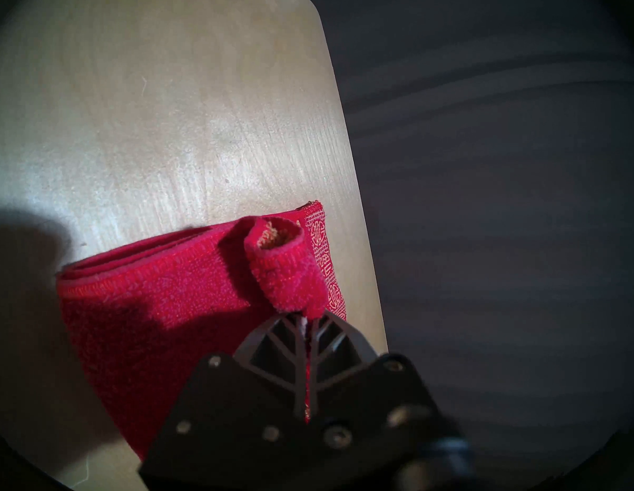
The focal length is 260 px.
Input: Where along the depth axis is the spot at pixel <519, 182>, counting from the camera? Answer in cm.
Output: That's 65 cm.
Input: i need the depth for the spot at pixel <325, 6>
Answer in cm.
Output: About 72 cm.
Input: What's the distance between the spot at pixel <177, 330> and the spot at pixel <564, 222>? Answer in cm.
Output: Close to 92 cm.
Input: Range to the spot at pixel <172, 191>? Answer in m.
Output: Its depth is about 0.14 m.
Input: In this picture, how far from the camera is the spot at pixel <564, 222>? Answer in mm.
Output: 614 mm or so.
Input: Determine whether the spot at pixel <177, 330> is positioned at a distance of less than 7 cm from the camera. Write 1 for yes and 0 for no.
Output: 0
